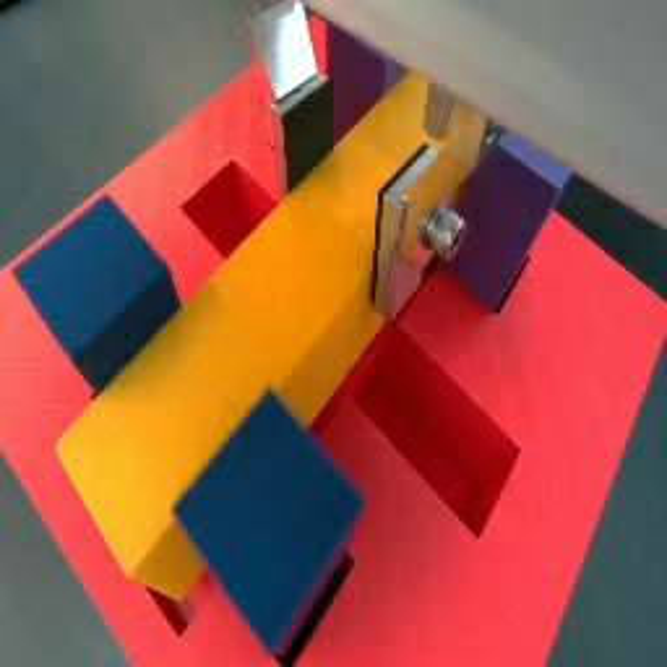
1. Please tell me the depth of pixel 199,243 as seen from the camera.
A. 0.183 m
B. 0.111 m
A.
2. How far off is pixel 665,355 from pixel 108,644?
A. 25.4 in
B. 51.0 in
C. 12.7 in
C.
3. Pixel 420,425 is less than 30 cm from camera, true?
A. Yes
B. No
A.
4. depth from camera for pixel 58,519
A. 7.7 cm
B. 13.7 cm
B.
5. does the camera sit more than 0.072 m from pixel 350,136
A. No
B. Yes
B.
